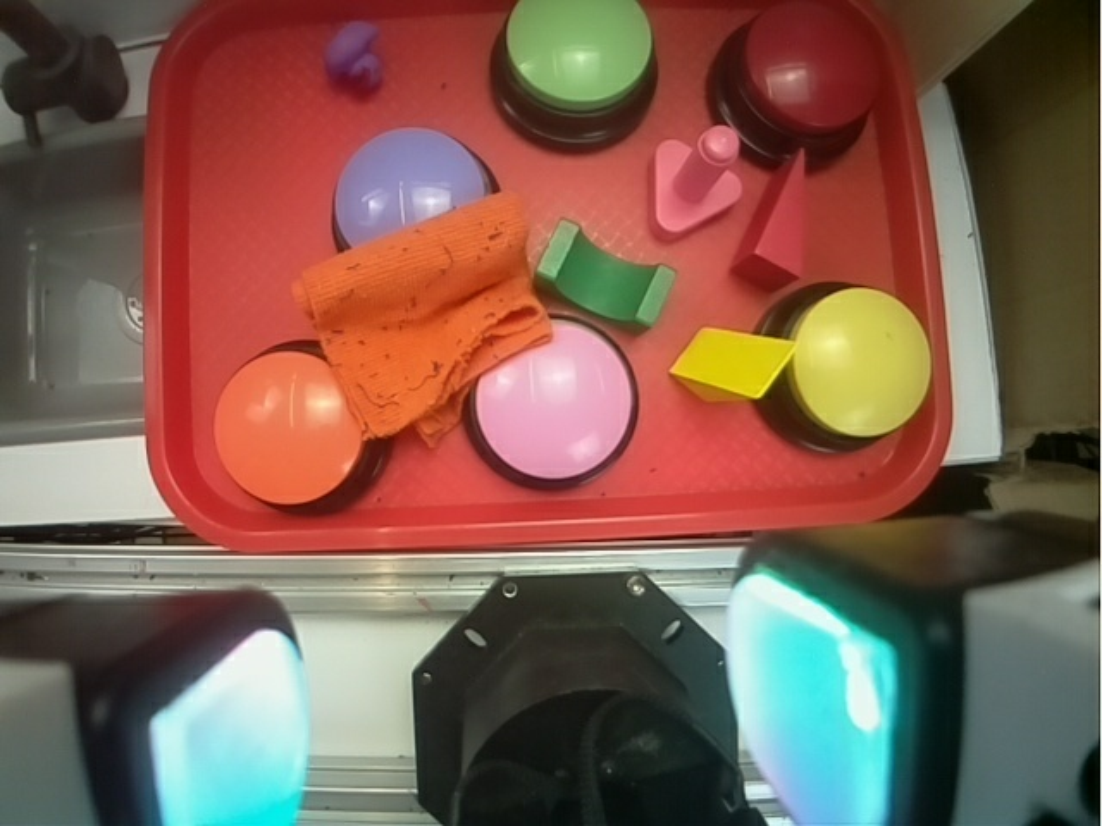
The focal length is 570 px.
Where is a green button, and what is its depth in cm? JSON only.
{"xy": [579, 50], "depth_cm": 26.3}
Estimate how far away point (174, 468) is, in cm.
27.6
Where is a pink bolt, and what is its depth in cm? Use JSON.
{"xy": [696, 179], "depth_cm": 26.1}
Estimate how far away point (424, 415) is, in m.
0.263
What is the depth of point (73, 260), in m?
0.289
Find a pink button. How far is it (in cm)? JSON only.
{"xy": [555, 398], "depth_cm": 25.8}
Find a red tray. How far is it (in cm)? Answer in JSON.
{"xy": [190, 345], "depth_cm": 28.9}
